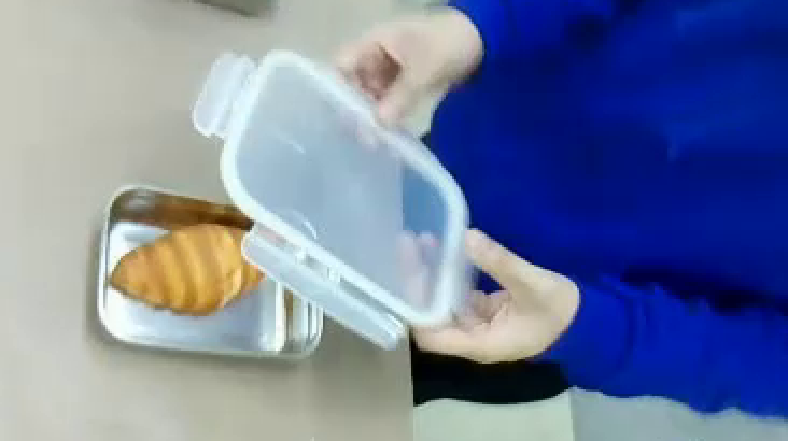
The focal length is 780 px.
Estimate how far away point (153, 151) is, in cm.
66.3
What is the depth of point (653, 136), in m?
0.576
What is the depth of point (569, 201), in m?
0.651
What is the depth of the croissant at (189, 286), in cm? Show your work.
Real size ≈ 6.9 cm
Endpoints: (167, 236), (202, 314)
Size in pixels = sqrt((202 - 167)^2 + (314 - 236)^2) = 85 px
Distance from the camera = focal length * real size / size in pixels = 780 * 6.9 / 85 = 63.3 cm
